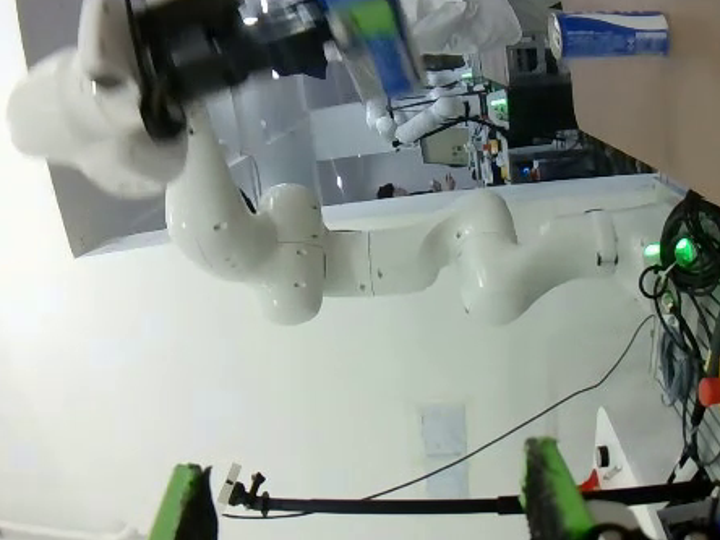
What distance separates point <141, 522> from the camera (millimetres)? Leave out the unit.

2424

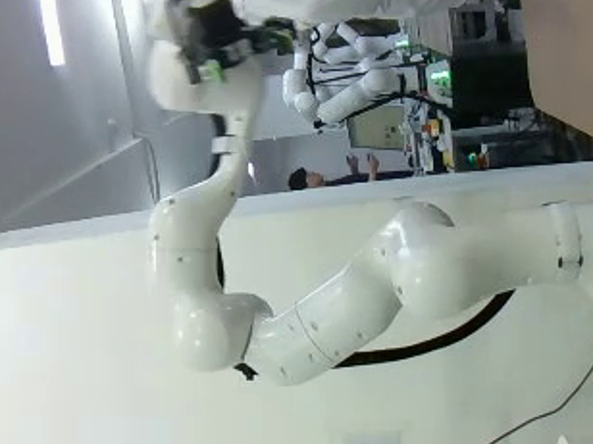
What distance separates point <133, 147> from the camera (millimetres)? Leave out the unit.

3692

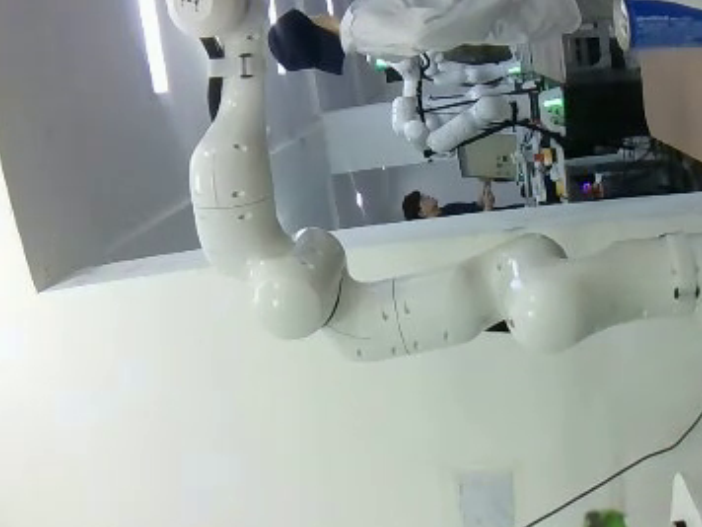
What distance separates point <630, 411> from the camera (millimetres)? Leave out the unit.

1976

